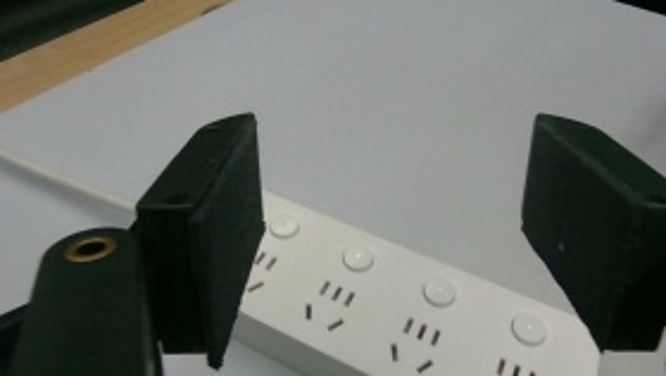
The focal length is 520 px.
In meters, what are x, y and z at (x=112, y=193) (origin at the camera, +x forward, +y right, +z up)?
(0.315, -0.131, -0.003)

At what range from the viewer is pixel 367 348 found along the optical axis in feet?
0.731

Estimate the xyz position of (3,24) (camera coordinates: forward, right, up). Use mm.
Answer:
(1798, -1121, 557)

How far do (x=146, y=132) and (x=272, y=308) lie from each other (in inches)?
7.42

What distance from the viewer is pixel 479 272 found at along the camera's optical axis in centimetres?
28.4

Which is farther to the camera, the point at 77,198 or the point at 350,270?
the point at 77,198

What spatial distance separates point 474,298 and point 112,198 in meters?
0.212

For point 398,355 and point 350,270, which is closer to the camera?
point 398,355

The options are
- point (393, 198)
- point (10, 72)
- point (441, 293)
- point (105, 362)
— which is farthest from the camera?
point (10, 72)

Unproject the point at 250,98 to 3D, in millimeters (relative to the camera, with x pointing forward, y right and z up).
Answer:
(389, -61, 67)

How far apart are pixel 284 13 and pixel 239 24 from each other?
0.045 meters

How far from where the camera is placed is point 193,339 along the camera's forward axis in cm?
8.5

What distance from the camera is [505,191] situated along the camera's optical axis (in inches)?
12.75

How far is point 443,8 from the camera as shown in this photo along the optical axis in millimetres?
483

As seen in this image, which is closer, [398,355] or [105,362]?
[105,362]

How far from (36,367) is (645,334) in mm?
87

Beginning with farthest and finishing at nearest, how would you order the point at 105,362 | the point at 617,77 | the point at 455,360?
the point at 617,77 → the point at 455,360 → the point at 105,362

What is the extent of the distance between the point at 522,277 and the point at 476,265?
0.083 ft

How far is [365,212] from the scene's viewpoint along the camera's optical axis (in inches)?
12.35

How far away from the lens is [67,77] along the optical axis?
431mm

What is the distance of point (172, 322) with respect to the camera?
8.3 centimetres

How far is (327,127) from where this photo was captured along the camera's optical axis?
1.208 feet

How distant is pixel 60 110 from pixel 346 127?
0.678 ft
